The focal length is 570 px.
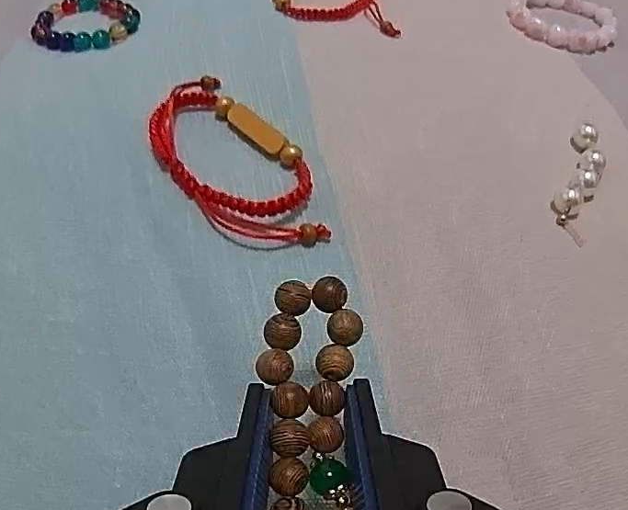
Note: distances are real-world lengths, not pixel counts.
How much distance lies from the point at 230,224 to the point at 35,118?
111mm

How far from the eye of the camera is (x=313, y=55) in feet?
0.820

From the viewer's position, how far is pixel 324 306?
0.124 metres

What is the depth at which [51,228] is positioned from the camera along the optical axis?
0.181 m

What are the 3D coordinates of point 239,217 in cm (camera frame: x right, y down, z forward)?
(-2.4, -1.2, 18.5)

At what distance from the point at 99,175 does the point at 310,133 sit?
81 millimetres

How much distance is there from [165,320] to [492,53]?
0.208 m

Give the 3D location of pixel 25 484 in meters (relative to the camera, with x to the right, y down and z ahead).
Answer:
(-0.078, 0.061, 0.129)

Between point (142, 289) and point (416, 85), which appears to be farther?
point (416, 85)

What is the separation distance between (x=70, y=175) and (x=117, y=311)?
0.216ft

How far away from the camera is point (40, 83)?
23.6cm

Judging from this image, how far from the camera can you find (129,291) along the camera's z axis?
0.550ft

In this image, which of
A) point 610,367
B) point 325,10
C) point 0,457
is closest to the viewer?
point 0,457

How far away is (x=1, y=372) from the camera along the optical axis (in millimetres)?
148

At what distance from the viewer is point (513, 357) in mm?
161

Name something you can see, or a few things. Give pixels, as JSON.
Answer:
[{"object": "wooden bracelet", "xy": [305, 345]}]

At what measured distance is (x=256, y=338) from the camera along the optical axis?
0.529 feet

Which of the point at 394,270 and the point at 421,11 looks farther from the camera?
the point at 421,11
